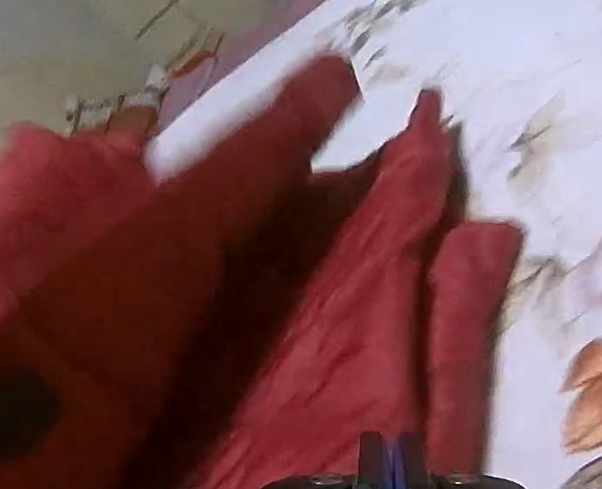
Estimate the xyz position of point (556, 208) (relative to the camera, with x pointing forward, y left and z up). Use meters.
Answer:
(0.249, -0.101, 0.015)

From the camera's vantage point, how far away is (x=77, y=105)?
6.965ft

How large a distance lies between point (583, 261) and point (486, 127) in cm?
11.5

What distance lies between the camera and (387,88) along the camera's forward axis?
41.7cm

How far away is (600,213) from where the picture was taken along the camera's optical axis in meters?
0.23

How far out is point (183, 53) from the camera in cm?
248.1

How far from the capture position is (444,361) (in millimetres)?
206

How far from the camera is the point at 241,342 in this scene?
0.29m

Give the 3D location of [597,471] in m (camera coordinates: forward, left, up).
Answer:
(0.166, -0.083, -0.065)

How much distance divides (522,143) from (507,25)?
111 millimetres

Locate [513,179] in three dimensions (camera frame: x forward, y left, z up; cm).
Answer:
(27.9, -9.3, 3.0)

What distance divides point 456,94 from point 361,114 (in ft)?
0.26

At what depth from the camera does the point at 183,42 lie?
2.55 metres

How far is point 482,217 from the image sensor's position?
27.8 cm

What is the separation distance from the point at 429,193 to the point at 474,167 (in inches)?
1.64

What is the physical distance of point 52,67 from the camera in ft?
6.94
